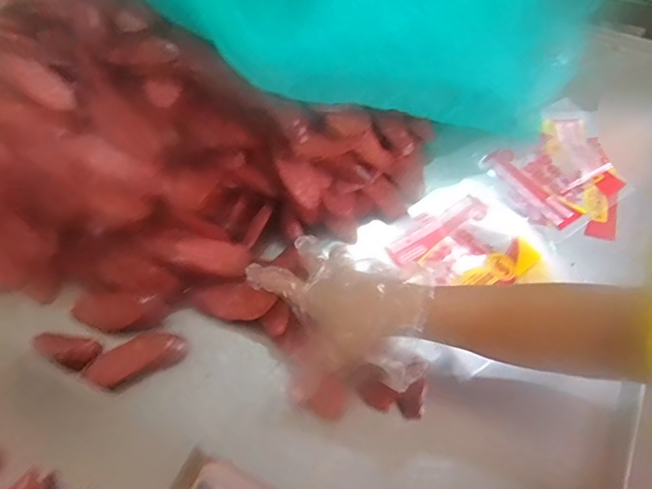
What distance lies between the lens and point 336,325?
0.438 meters

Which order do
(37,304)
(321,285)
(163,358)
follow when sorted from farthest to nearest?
(37,304) → (163,358) → (321,285)

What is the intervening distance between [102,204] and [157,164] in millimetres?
66

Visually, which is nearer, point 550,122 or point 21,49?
point 21,49

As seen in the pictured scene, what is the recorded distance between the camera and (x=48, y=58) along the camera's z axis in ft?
1.677

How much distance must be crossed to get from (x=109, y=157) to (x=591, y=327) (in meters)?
0.453

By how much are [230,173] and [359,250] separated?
0.160 metres

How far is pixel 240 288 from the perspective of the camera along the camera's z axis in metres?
0.532

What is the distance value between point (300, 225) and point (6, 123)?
0.297 m

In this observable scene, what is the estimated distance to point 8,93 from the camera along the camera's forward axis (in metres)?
0.502

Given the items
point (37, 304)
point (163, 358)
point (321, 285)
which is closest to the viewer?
point (321, 285)

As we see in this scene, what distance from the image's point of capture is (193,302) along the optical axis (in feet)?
1.797

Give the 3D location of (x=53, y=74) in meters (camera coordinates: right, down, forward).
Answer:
(-0.263, -0.165, 0.511)

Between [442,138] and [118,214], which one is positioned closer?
[118,214]

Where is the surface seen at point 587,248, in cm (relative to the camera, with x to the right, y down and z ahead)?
(29.4, 0.4, 55.5)

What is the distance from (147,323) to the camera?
544mm

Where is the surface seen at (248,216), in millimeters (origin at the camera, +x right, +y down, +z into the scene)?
(-85, -31, 576)

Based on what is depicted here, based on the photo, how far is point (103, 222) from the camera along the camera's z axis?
53.5 cm

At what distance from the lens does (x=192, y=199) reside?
546 mm

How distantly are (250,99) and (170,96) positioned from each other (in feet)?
0.250

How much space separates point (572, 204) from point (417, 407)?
30.7 cm

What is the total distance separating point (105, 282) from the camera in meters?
0.562
